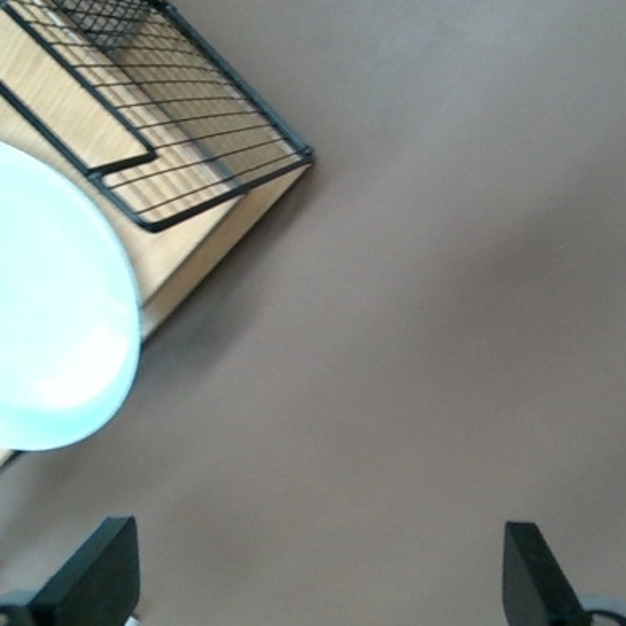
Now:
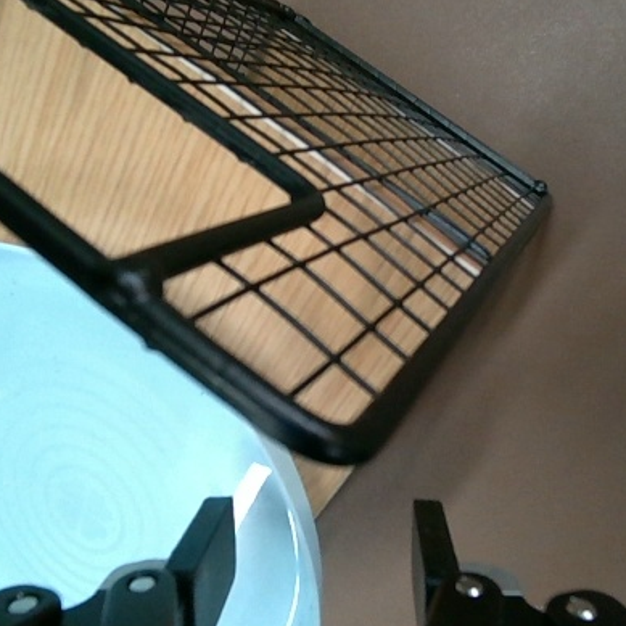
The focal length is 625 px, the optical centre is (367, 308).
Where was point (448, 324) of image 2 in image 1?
[202, 205]
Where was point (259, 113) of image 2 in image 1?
[137, 102]
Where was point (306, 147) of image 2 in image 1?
[157, 122]
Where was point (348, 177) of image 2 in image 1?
[174, 140]
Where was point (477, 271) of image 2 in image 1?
[228, 189]
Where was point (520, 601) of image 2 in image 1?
on the gripper
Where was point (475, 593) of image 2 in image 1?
on the gripper
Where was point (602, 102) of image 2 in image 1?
[353, 101]
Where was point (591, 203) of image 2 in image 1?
[342, 162]
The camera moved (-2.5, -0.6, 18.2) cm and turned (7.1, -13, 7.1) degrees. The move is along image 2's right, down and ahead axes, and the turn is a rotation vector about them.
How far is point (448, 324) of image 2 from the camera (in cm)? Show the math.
Match in image 1: (202, 205)
Lens distortion: small
Without the rotation = (202, 205) rotated by (-7.1, 13, -7.1) degrees = (342, 297)
Shift in x = 342 − 448 = -106 px
Pixels from centre = 342 − 367 = -25 px
Depth = (focal length × move right − pixels from centre × move ahead) ÷ shift = (625 × (-2.5) − (-25) × 18.2) ÷ (-106) = (-1562.5 − (-455)) ÷ (-106) = -1107.5 ÷ (-106) = 10.4 cm
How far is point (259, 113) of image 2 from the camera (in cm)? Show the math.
Match in image 1: (137, 102)
Lens distortion: small
Without the rotation = (137, 102) rotated by (-7.1, 13, -7.1) degrees = (275, 213)
Shift in y = 213 − 113 = 100 px
Pixels from centre = 213 − 308 = -95 px
Depth = (focal length × move down − pixels from centre × move ahead) ÷ shift = (625 × (-0.6) − (-95) × 18.2) ÷ 100 = (-375 − (-1729)) ÷ 100 = 1354 ÷ 100 = 13.5 cm
